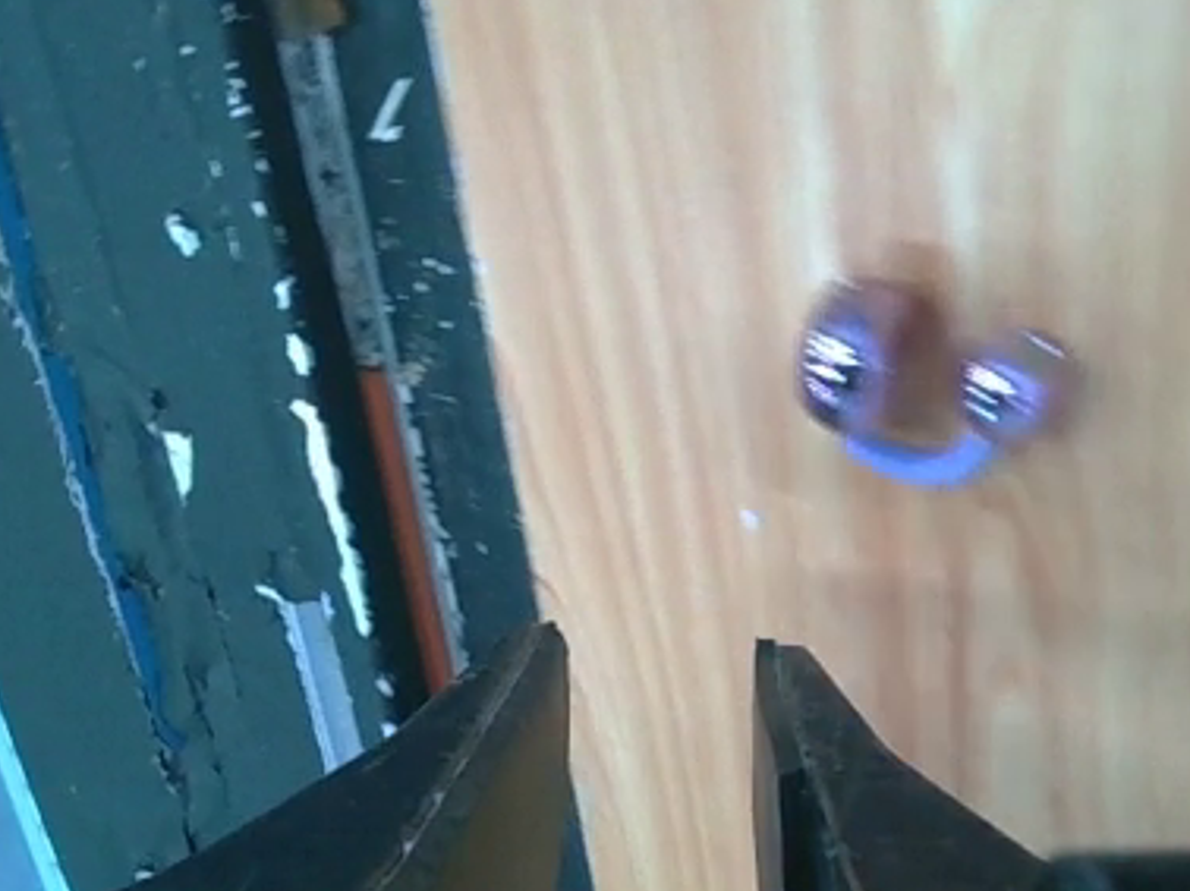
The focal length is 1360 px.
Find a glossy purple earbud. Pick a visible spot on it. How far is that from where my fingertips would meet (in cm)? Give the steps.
Where the fingertips would meet: at (653, 666), depth ≈ 14.9 cm
Glossy purple earbud: at (883, 360), depth ≈ 16.2 cm
Forward = object depth - fingertip depth = 16.2 - 14.9 = 1.3 cm
Right of the fingertips ≈ 2.7 cm
Down from the fingertips ≈ -3.5 cm
Total distance = √(forward² + right² + down²) = √(1.3² + 2.7² + (-3.5)²) = 4.6 cm
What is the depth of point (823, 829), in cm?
8.9
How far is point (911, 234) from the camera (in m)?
0.160
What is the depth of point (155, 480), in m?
0.246
